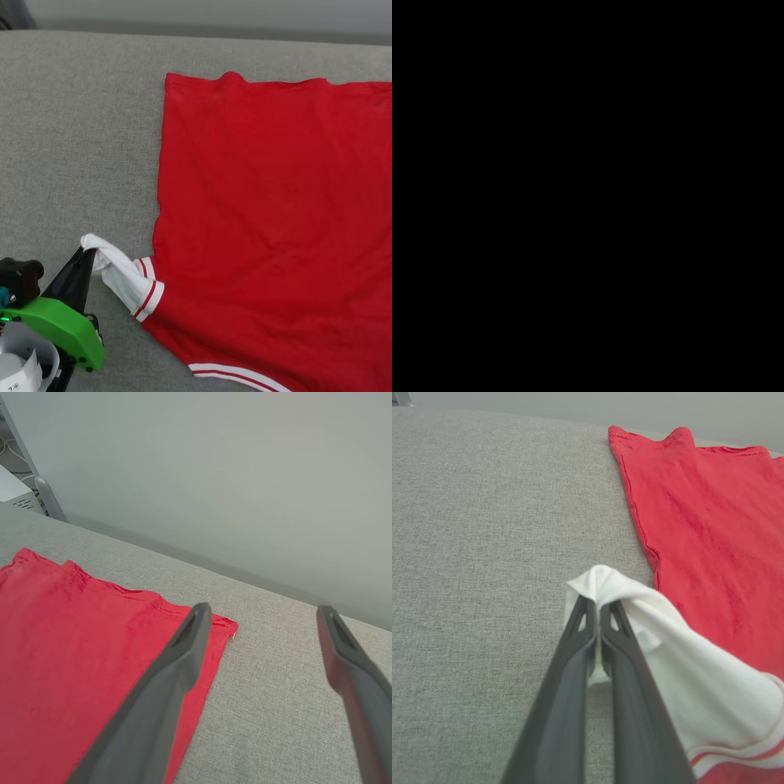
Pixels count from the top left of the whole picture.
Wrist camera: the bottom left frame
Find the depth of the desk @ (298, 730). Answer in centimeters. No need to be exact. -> Approx. 26 centimeters
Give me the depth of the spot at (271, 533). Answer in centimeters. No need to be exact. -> Approx. 50 centimeters
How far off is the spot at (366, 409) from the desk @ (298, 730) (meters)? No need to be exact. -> Approx. 0.38 meters
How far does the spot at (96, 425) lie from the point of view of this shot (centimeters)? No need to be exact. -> Approx. 55 centimeters
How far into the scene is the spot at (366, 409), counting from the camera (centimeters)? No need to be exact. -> Approx. 29 centimeters
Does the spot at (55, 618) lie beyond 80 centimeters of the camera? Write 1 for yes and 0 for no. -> 0
